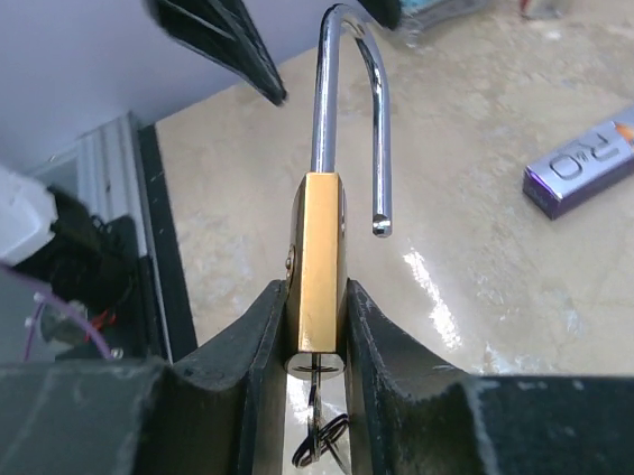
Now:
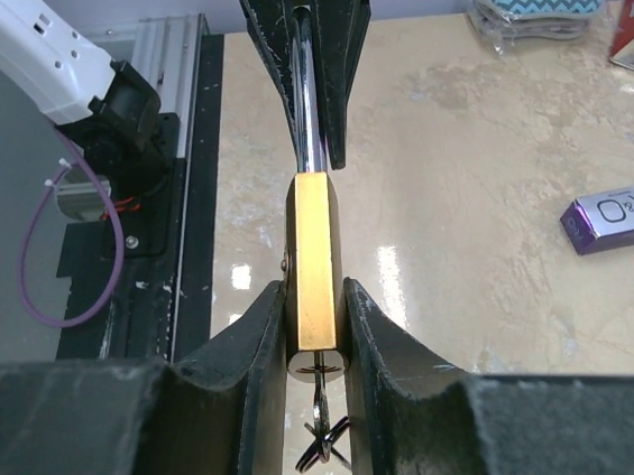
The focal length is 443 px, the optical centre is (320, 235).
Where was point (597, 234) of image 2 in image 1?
[559, 196]
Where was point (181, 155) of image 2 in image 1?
[143, 252]
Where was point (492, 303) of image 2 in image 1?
[479, 299]
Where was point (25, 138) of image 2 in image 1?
[0, 285]
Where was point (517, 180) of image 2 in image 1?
[468, 166]
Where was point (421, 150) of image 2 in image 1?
[366, 169]
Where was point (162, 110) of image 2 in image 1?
[116, 215]
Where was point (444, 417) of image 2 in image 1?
on the gripper
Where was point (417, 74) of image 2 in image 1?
[342, 96]
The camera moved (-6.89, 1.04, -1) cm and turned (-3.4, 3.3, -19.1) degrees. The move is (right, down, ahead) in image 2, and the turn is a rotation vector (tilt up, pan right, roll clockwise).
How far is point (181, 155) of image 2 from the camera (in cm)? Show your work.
Same point in image 1: (143, 252)
Lens distortion: small
Without the rotation = (143, 252) rotated by (3.4, -3.3, 19.1) degrees = (121, 161)
Shift in x = 121 - 181 = -60 px
Pixels from centre = 121 - 320 = -199 px
Depth = (focal length * move right - pixels from centre * move ahead) / shift = (443 * (-6.89) - (-199) * (-1)) / (-60) = (-3052.27 - 199) / (-60) = -3251.27 / (-60) = 54.2 cm
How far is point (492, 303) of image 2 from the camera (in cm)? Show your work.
Same point in image 1: (479, 299)
Lens distortion: small
Without the rotation = (479, 299) rotated by (3.4, -3.3, 19.1) degrees = (425, 315)
Shift in x = 425 - 492 = -67 px
Pixels from centre = 425 - 320 = 105 px
Depth = (focal length * move right - pixels from centre * move ahead) / shift = (443 * (-6.89) - 105 * (-1)) / (-67) = (-3052.27 - (-105)) / (-67) = -2947.27 / (-67) = 44.0 cm
